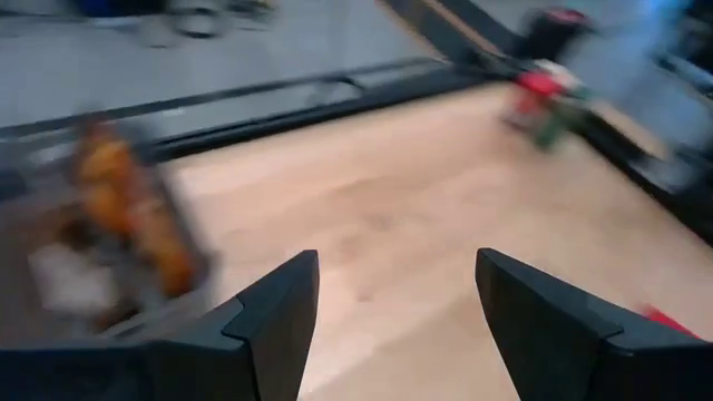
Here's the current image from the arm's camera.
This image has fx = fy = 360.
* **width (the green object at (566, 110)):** 42 mm
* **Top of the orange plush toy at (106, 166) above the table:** 76 mm
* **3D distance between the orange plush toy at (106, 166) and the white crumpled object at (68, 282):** 107 mm
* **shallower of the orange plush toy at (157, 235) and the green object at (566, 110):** the orange plush toy
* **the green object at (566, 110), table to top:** 102 mm
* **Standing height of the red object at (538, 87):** 81 mm
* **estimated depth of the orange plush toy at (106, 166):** 312 mm
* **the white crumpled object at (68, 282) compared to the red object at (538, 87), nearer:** the white crumpled object
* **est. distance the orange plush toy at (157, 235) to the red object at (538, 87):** 558 mm
